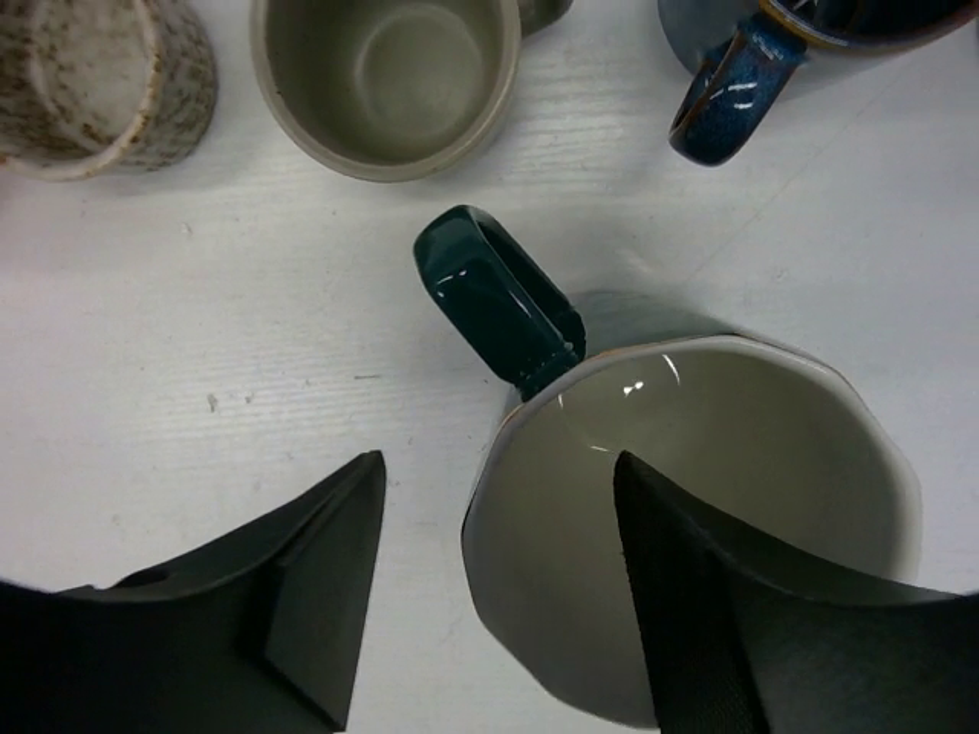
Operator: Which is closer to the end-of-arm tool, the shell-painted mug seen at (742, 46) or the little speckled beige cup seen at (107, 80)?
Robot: The shell-painted mug.
